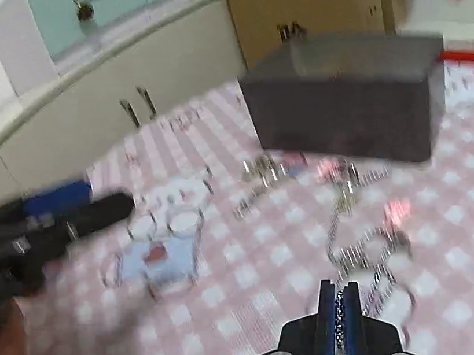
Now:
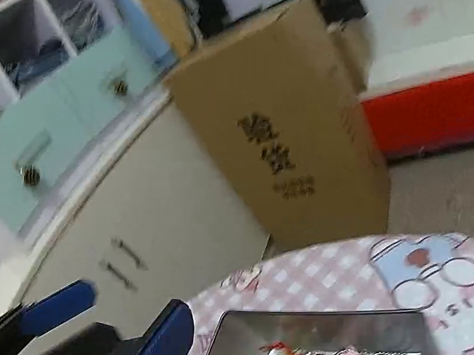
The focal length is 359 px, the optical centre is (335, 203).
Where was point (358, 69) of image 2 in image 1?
[393, 21]
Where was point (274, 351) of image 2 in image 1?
hidden
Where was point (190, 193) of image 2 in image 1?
[215, 78]
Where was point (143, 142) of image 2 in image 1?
[190, 19]
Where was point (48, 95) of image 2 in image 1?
out of view
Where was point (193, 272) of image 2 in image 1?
hidden
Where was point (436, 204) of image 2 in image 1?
hidden
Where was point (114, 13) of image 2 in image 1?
out of view
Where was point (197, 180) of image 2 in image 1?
[223, 69]
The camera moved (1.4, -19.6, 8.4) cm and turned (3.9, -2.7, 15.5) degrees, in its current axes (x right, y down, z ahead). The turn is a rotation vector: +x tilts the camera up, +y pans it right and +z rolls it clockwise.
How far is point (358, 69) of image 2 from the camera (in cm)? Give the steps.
Same point in image 1: (393, 21)
Lens distortion: too large to triangulate
Estimated depth ≈ 126.9 cm
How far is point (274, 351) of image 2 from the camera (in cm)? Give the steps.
Same point in image 1: hidden, so can't triangulate
Estimated depth ≈ 25.5 cm
